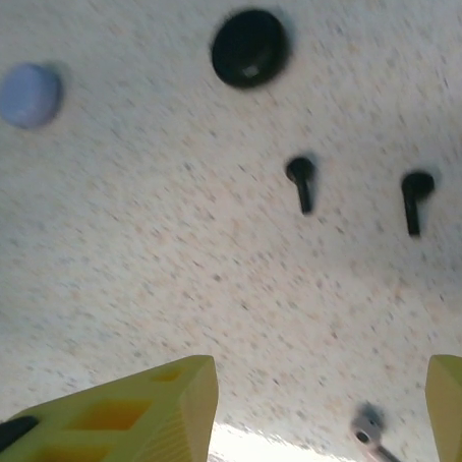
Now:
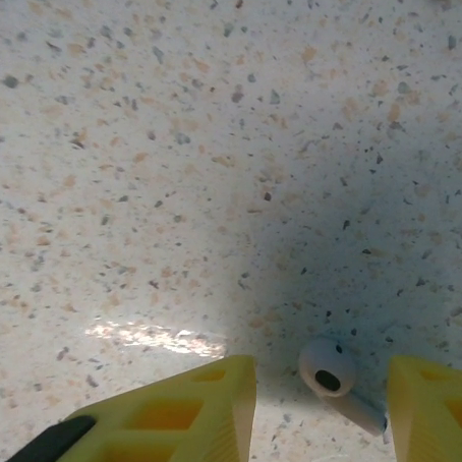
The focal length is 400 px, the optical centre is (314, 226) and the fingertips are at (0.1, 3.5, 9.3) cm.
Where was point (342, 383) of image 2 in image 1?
[370, 439]
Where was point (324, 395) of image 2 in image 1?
[362, 448]
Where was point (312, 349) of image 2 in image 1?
[356, 421]
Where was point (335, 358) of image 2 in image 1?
[367, 425]
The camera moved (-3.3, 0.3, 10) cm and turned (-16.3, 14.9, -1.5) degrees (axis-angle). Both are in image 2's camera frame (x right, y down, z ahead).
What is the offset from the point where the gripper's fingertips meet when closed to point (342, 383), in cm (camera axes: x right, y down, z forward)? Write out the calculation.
Same point in image 1: (370, 439)
Lens distortion: small
Corrected for the turn = (370, 439) rotated by (16.3, -14.9, 1.5) degrees = (261, 309)
Shift in x = 261 - 342 = -81 px
Pixels from centre = 261 - 314 = -53 px
Depth = (focal length * move right - pixels from centre * move ahead) / shift = (400 * (-3.3) - (-53) * 10) / (-81) = (-1320 - (-530)) / (-81) = -790 / (-81) = 9.8 cm
Right of the camera = (x - centre x) * depth / focal length = (342 - 314) * 9.8 / 400 = 0.7 cm
Down from the camera = (y - centre y) * depth / focal length = (383 - 226) * 9.8 / 400 = 3.8 cm
From the fingertips = (right, down, depth) - fingertips = (0.7, 3.8, 9.8) - (0.1, 3.5, 9.3) = (0.6, 0.3, 0.5) cm
If I closed now, would that point be between the fingertips? yes
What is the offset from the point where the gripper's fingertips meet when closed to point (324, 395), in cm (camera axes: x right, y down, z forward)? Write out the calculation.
Same point in image 1: (362, 448)
Lens distortion: small
Corrected for the turn = (362, 448) rotated by (16.3, -14.9, 1.5) degrees = (253, 316)
Shift in y = 316 - 395 = -79 px
Pixels from centre = 316 - 226 = 90 px
Depth = (focal length * move down - pixels from centre * move ahead) / shift = (400 * 0.3 - 90 * 10) / (-79) = (120 - 900) / (-79) = -780 / (-79) = 9.9 cm
Right of the camera = (x - centre x) * depth / focal length = (324 - 314) * 9.9 / 400 = 0.2 cm
Down from the camera = (y - centre y) * depth / focal length = (395 - 226) * 9.9 / 400 = 4.2 cm
From the fingertips = (right, down, depth) - fingertips = (0.2, 4.2, 9.9) - (0.1, 3.5, 9.3) = (0.1, 0.7, 0.6) cm
If I closed now, would that point be between the fingertips? yes
